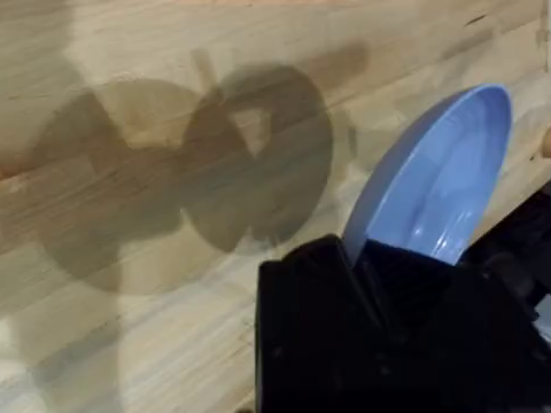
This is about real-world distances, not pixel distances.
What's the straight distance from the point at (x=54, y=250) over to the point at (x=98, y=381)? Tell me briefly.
About 12.6 cm apart.
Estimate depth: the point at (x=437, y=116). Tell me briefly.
Roughly 19.5 cm.
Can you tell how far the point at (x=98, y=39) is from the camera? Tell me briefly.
Close to 28.8 cm.
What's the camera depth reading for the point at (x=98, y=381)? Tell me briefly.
Close to 34.7 cm.
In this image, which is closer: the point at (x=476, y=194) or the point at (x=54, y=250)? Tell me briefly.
The point at (x=476, y=194) is nearer the lens.
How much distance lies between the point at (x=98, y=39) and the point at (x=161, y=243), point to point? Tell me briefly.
That's roughly 16.6 cm.
